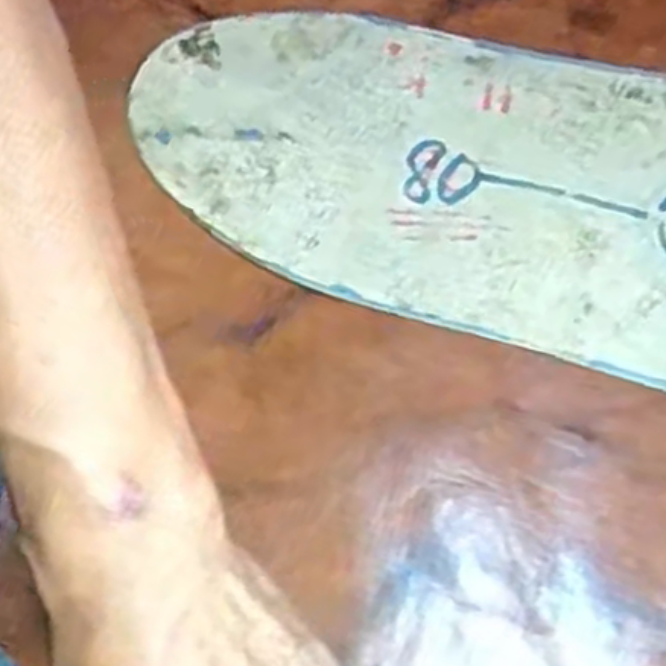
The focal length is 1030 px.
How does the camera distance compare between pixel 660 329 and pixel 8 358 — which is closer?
pixel 8 358

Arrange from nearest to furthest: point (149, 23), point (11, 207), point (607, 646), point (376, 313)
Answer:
point (11, 207), point (607, 646), point (376, 313), point (149, 23)

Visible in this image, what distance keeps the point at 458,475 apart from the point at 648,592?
3.31 inches

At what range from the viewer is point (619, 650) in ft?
1.304

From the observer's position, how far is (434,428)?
0.428m

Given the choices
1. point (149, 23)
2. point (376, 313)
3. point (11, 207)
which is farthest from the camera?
point (149, 23)

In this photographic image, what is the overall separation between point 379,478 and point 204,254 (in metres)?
0.125

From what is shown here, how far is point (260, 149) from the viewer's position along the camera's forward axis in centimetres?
47.2

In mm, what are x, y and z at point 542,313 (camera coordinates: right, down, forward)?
(90, -8, 451)

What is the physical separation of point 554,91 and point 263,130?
0.459 feet

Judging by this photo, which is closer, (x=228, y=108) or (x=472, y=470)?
(x=472, y=470)

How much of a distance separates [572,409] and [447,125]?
0.145 m

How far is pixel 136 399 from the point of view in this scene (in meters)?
0.275

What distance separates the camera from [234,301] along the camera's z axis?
44.6 centimetres

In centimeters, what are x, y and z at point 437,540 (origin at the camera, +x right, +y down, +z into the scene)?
(4.1, 8.2, 40.9)

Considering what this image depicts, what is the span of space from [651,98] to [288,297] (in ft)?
0.661

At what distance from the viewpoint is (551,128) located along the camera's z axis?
1.611ft

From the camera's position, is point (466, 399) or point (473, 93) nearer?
point (466, 399)

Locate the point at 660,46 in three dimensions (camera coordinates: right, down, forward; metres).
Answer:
(0.156, -0.137, 0.507)

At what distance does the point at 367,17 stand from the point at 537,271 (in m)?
0.153

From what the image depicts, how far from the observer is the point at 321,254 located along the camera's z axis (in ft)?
1.492

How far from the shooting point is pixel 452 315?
1.474 ft

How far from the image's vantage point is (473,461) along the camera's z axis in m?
0.423
